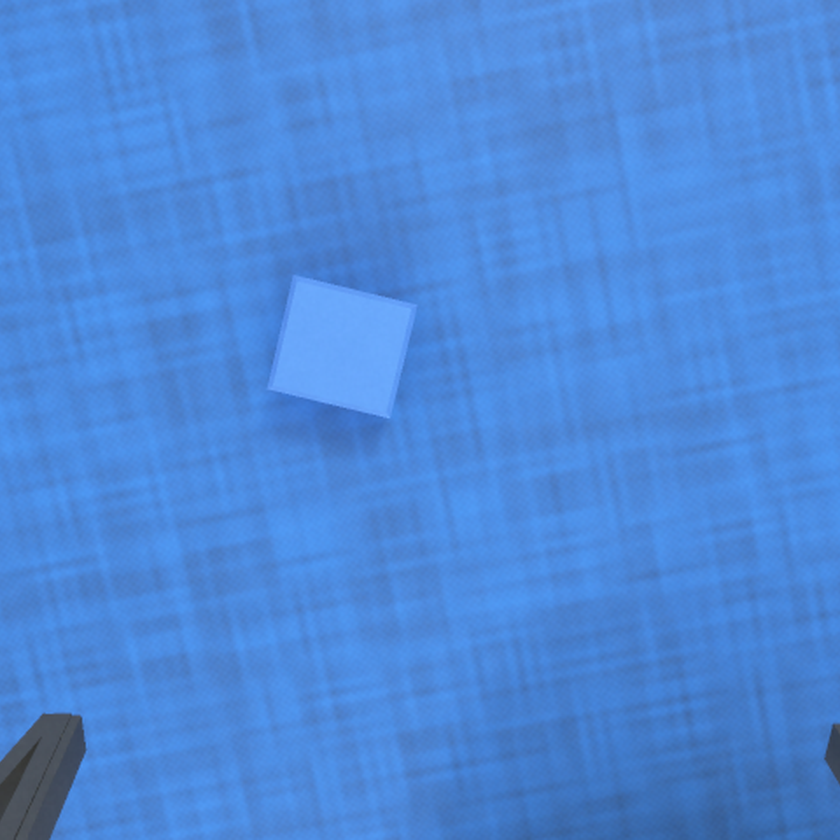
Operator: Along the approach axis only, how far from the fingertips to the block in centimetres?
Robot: 8.1
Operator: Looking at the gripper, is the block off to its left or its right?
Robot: left
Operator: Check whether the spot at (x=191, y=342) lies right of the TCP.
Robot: no
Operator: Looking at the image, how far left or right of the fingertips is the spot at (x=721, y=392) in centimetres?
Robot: 6.4 right
